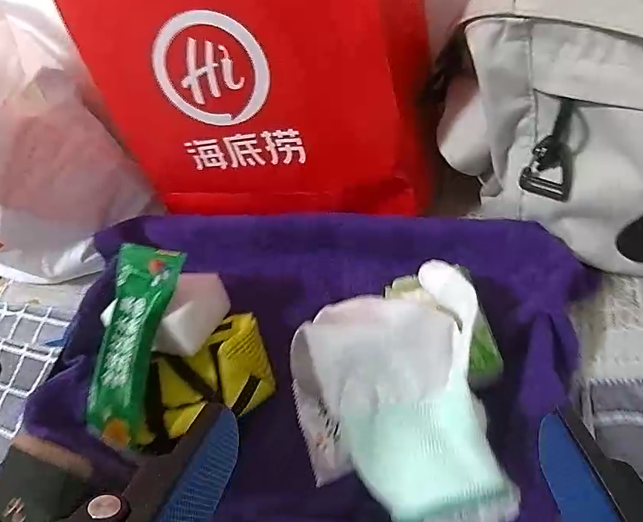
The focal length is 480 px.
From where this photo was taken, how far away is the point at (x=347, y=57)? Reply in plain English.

25.3 centimeters.

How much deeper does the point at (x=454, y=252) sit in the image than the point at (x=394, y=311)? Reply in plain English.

About 6.8 centimeters further away.

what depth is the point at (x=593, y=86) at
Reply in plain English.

Maybe 21.5 centimeters.

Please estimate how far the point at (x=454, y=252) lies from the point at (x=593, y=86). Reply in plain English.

Around 13.6 centimeters, point to point.

